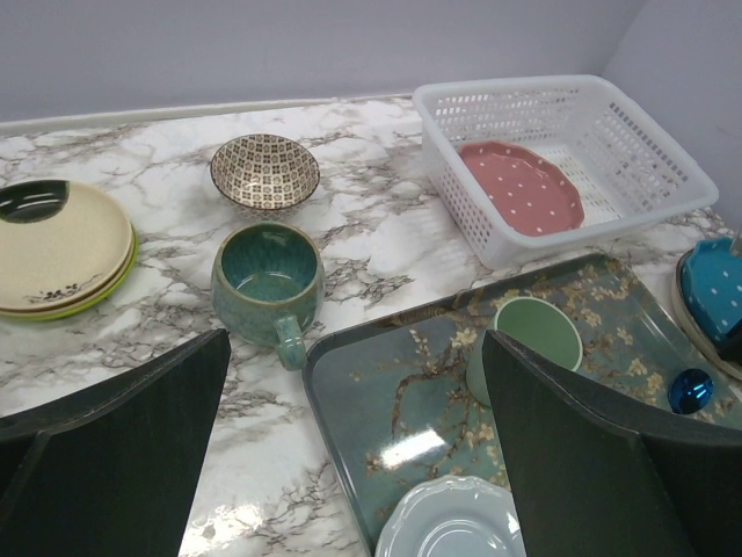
Input: Which direction, right or left, do you sweep the dark teal mug located at (269, 272) to get it farther from the gripper, as the camera sees it?
Output: Left
Input: Is it true that the cream plate located at (65, 232) is anywhere but the right half of the image?
Output: Yes
